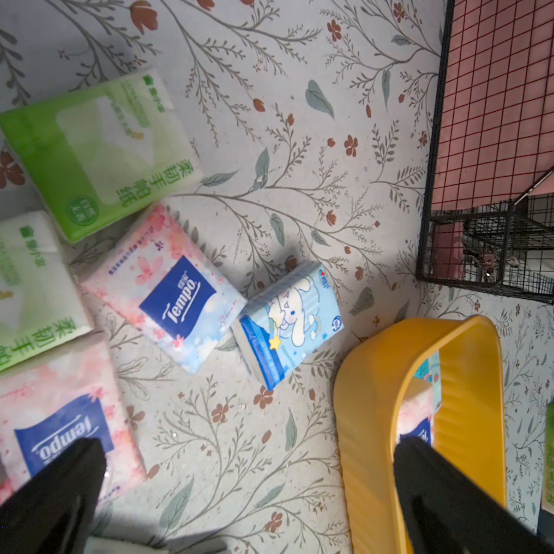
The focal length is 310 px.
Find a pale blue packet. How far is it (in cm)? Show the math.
Location: (288, 320)
Opposite edges: (263, 291), (314, 350)
Span in the image = sqrt((314 - 263)^2 + (350 - 291)^2) = 78 px
Actual span ≈ 5.3 cm
Depth = focal length * actual span / span in the image = 310 * 5.3 / 78 = 21.1 cm
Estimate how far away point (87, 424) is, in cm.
14.0
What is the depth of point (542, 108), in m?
0.243
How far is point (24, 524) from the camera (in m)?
0.064
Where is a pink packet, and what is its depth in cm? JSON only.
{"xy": [55, 400], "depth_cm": 13.3}
